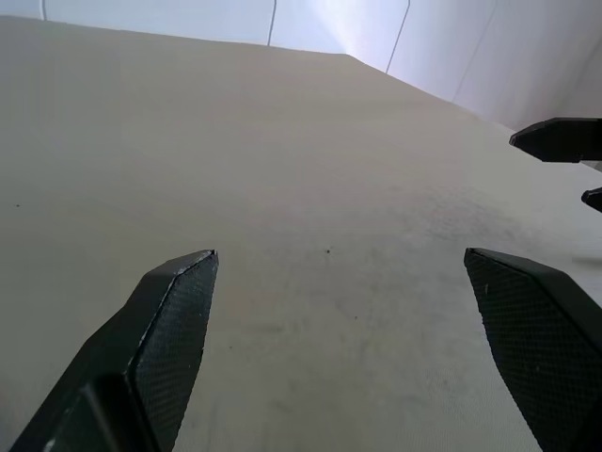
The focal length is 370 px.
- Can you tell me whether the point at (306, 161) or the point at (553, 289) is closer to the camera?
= point at (553, 289)
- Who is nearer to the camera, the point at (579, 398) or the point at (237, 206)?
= point at (579, 398)
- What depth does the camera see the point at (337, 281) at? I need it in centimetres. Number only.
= 22.2
